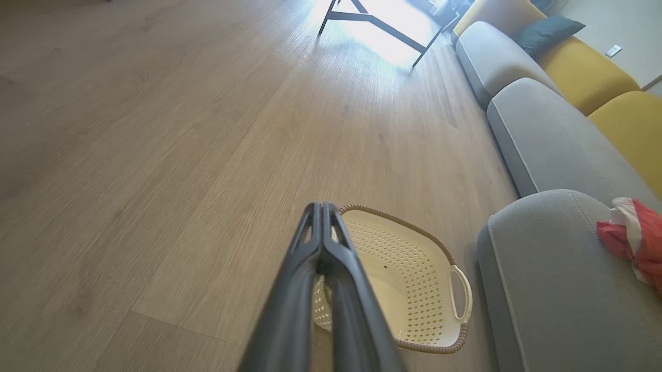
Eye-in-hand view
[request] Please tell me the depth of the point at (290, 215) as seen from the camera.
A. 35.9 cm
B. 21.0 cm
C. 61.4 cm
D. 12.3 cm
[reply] C. 61.4 cm
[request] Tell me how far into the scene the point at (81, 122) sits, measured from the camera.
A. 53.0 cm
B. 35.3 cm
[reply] A. 53.0 cm
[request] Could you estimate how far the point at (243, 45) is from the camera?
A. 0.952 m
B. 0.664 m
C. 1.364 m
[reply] A. 0.952 m
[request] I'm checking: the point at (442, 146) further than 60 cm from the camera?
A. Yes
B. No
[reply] A. Yes
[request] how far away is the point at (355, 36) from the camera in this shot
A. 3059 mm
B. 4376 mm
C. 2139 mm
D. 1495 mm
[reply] D. 1495 mm
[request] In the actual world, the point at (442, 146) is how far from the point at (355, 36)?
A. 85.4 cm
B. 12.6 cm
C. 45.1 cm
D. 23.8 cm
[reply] A. 85.4 cm
